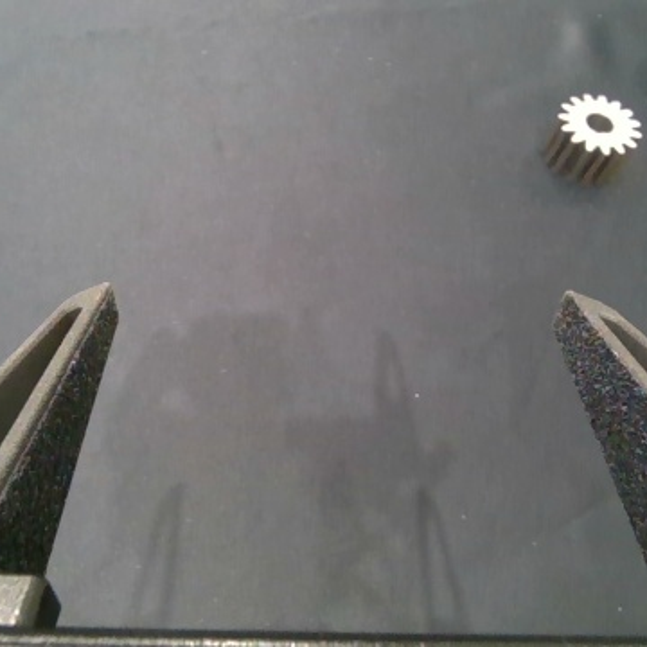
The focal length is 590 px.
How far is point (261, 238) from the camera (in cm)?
29.4
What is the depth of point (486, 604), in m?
0.225
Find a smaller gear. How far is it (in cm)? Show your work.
Pixel: (597, 133)
Edge pixels: (577, 179), (610, 101)
Size in the image = sqrt((610 - 577)^2 + (179 - 101)^2) = 85 px
Actual size ≈ 4.5 cm
Distance from the camera = focal length * actual size / size in the image = 590 * 4.5 / 85 = 31.2 cm
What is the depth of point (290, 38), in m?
0.361
